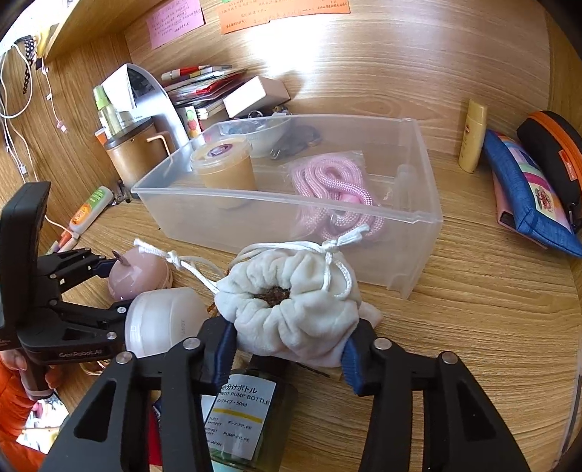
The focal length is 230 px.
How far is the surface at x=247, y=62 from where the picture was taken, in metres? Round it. Around 0.30 m.
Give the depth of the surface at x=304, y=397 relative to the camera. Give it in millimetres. Its depth is about 116 mm.
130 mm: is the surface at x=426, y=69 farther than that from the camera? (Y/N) Y
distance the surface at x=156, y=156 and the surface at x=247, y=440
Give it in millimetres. It comes to 363 mm.
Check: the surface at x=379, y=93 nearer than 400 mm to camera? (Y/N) Y
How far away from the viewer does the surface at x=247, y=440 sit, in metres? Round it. Roughly 0.07 m from the viewpoint.
